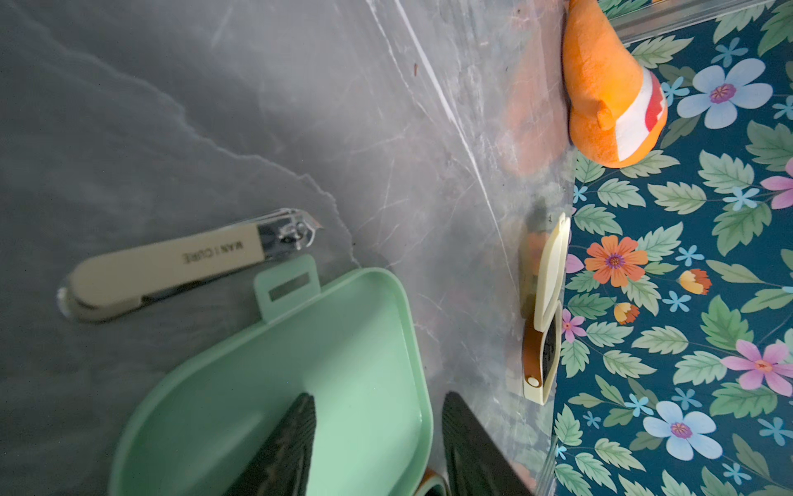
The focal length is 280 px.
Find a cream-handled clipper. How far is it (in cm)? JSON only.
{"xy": [119, 281], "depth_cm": 6.3}
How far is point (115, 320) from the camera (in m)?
0.063
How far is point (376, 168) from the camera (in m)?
0.121
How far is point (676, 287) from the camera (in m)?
0.465
